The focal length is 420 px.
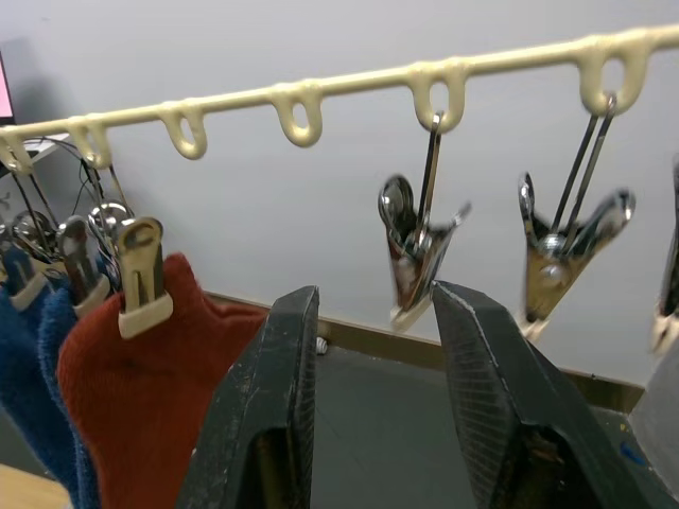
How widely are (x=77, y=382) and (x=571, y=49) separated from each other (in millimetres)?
204

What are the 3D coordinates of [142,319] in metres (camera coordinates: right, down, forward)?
(-0.074, 0.026, 0.154)

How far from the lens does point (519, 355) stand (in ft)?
0.229

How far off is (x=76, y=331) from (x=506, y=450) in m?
0.143

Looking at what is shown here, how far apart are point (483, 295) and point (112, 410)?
0.140m

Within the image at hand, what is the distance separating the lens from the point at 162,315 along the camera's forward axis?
15.9cm

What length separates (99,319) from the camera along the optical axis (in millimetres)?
148

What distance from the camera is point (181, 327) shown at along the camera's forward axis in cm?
16.7

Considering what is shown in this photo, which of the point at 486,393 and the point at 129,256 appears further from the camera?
the point at 129,256

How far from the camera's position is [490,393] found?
0.067 meters

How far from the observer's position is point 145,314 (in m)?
0.155

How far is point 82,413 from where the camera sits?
14.4 centimetres

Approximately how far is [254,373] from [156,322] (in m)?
0.105

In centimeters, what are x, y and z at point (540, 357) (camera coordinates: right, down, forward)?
(3.4, 1.8, 7.0)

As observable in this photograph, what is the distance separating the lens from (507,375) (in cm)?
6.5

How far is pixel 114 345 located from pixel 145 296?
21 millimetres

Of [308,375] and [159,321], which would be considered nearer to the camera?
[308,375]

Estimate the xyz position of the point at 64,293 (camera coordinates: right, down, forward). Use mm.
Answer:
(-109, 17, 161)

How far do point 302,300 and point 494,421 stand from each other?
0.142 ft

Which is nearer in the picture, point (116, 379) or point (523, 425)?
point (523, 425)

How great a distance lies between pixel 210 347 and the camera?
17.4 cm
